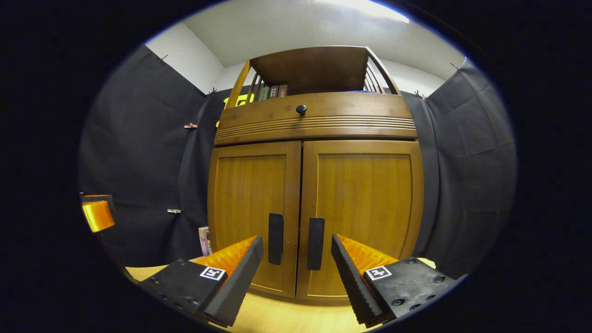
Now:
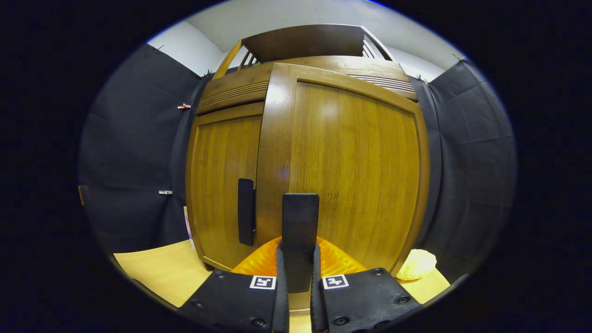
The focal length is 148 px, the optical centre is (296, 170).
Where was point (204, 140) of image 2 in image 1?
[226, 172]
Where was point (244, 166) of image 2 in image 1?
[270, 201]
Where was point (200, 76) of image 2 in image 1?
[205, 93]
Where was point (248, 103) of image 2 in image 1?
[269, 142]
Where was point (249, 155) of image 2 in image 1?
[275, 191]
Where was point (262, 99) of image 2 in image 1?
[282, 139]
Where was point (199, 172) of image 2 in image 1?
[223, 202]
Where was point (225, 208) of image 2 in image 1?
[252, 234]
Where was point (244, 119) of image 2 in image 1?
[267, 157]
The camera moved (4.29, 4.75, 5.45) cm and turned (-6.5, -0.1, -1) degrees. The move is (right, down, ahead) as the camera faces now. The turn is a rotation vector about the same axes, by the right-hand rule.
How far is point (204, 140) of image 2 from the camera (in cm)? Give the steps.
Same point in image 1: (226, 172)
Lens distortion: too large to triangulate
Depth ≈ 31.2 cm
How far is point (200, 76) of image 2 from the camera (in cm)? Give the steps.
Same point in image 1: (205, 93)
Lens distortion: too large to triangulate
Depth ≈ 84.3 cm
